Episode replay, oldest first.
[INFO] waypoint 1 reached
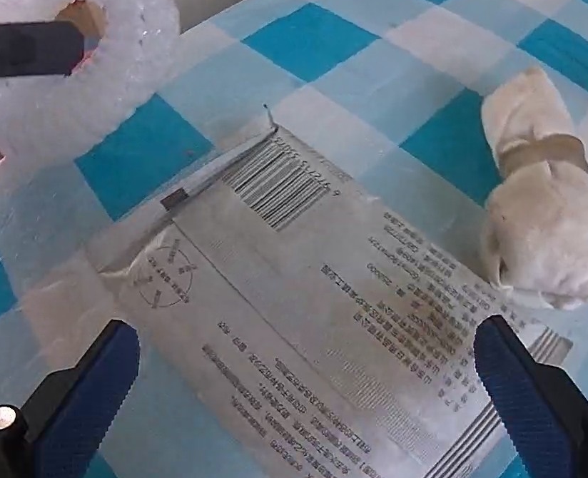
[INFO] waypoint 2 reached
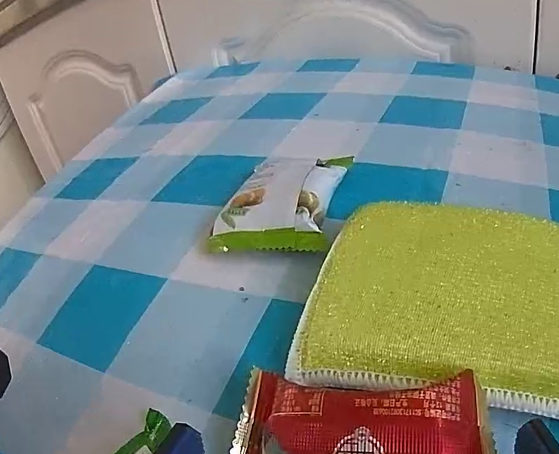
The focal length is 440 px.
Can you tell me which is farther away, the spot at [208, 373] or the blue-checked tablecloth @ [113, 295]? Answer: the blue-checked tablecloth @ [113, 295]
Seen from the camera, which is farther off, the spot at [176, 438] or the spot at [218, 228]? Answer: the spot at [218, 228]
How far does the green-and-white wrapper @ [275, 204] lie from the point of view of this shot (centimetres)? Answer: about 19.5 centimetres
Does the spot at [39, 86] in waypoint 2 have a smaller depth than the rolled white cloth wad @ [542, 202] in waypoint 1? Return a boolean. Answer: false
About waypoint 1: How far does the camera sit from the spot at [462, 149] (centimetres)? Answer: about 17.8 centimetres
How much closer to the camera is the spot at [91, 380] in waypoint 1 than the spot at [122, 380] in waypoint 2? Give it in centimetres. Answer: 7.4 centimetres
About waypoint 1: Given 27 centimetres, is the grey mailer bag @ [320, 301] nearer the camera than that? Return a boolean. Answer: true
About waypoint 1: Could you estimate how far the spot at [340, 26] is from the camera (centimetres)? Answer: about 22.8 centimetres
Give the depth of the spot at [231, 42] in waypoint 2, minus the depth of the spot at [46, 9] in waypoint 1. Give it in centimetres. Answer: 35.1 centimetres
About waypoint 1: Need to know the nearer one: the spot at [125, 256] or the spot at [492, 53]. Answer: the spot at [125, 256]
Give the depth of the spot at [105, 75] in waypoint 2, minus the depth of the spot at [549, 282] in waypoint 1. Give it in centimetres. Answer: 44.4 centimetres
